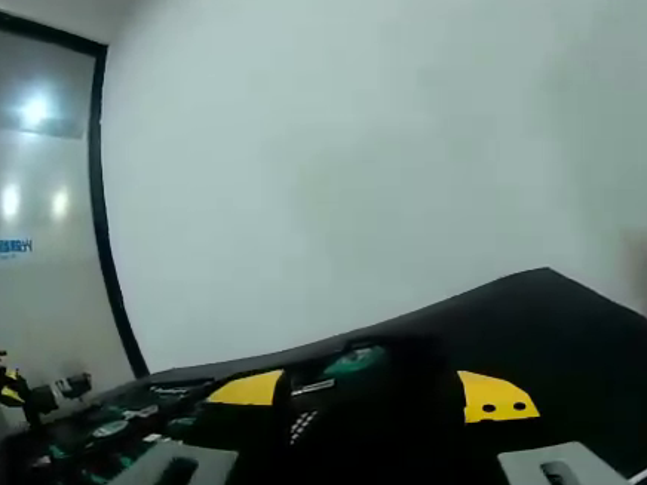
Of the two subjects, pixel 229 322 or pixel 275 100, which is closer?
pixel 275 100

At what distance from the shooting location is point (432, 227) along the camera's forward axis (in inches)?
21.14

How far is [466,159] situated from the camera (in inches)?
19.60

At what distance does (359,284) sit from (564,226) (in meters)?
0.403

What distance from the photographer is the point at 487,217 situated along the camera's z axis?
492mm

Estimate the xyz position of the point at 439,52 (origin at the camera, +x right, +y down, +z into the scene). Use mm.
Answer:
(211, -367, 494)

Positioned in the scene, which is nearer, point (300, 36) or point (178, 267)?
point (300, 36)

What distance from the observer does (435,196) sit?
530mm

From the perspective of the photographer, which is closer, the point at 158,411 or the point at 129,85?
the point at 158,411

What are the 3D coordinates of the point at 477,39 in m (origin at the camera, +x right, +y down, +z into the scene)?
(0.279, -0.393, 0.457)

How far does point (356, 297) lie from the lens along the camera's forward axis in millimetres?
614

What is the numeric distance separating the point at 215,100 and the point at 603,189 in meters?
0.905

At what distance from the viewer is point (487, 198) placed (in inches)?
19.21

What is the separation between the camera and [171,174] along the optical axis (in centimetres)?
83.2

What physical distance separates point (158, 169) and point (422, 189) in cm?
77.6

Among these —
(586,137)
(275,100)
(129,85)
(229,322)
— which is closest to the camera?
(586,137)

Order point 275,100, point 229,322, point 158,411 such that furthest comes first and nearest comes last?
point 229,322
point 275,100
point 158,411

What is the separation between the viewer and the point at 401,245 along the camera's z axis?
22.28 inches

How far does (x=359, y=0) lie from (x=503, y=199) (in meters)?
0.536

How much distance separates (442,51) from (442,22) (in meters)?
0.071

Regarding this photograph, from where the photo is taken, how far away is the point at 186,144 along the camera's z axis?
79.8cm

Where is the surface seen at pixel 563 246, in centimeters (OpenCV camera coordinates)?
(41.3, 1.1, 43.2)

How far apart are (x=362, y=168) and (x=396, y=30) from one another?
0.306m
